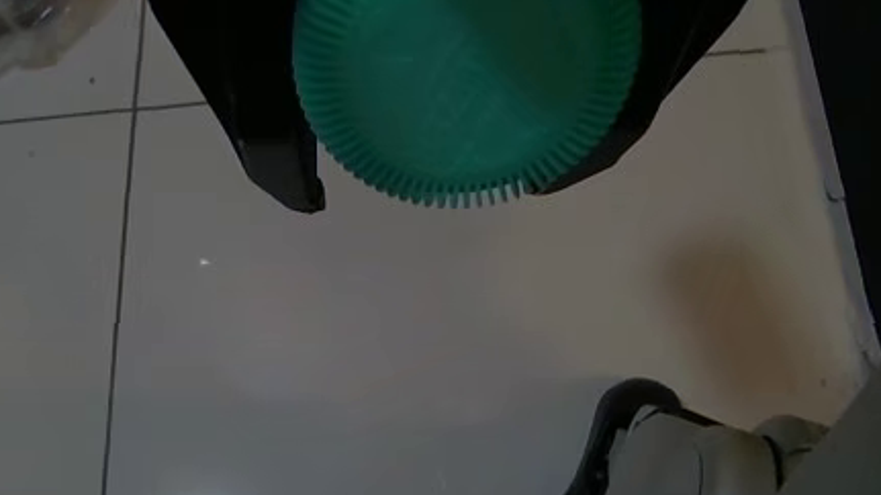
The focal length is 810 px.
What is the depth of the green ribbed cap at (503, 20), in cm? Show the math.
Actual size ≈ 3.0 cm
Edges: (295, 20), (640, 20)
Apparent size = 640 − 295 = 345 px
Distance = focal length × actual size / apparent size = 810 × 3.0 / 345 = 7.0 cm
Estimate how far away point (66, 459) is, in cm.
55.3
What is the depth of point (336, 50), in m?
0.07
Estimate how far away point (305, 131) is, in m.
0.08
